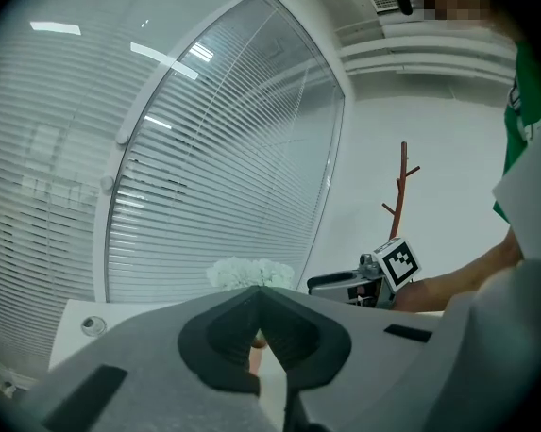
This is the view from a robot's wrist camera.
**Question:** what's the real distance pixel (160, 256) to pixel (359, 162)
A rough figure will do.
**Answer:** approximately 131 centimetres

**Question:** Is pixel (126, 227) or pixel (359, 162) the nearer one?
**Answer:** pixel (126, 227)

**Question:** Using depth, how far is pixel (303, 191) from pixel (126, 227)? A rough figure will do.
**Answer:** approximately 83 centimetres

